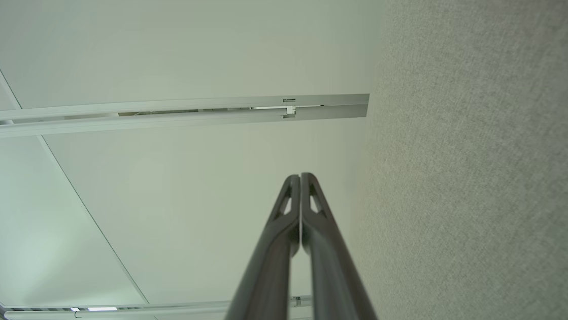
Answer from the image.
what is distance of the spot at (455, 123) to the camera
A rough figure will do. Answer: 18cm
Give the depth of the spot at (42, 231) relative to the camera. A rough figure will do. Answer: 100cm
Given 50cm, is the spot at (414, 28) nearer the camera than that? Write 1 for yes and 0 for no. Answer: 1
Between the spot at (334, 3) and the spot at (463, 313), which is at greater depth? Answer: The spot at (334, 3)
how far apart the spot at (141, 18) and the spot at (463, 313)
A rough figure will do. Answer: 78cm
